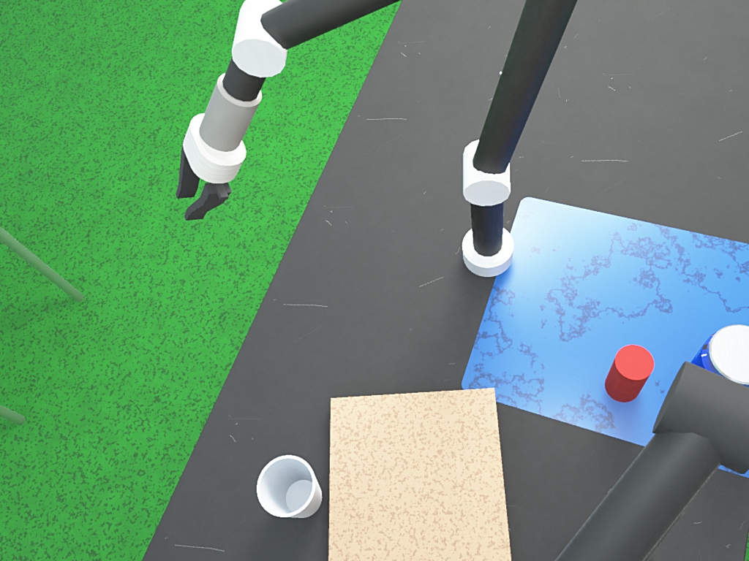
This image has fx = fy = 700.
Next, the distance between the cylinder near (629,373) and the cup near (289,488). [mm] 427
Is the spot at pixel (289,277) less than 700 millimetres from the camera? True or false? false
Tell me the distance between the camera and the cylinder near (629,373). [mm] 779
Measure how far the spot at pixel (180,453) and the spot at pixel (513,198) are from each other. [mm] 1208
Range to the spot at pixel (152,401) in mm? 1885
